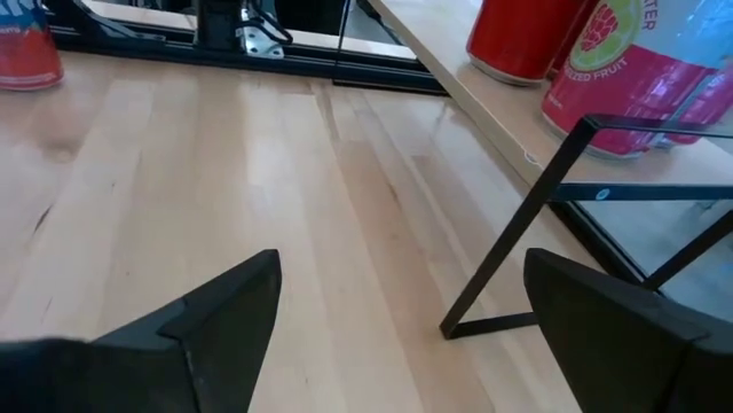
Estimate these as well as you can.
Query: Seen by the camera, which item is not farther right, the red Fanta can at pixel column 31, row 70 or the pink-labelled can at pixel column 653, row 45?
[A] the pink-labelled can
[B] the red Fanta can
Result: B
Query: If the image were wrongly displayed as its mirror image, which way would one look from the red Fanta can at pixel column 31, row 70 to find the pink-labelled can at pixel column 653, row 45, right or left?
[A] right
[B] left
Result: B
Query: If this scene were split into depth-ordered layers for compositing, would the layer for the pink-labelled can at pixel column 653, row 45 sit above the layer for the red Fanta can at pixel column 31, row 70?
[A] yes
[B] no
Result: A
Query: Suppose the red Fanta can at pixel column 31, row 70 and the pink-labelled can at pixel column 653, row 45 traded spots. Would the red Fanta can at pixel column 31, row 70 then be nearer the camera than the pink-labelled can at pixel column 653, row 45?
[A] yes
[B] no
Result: A
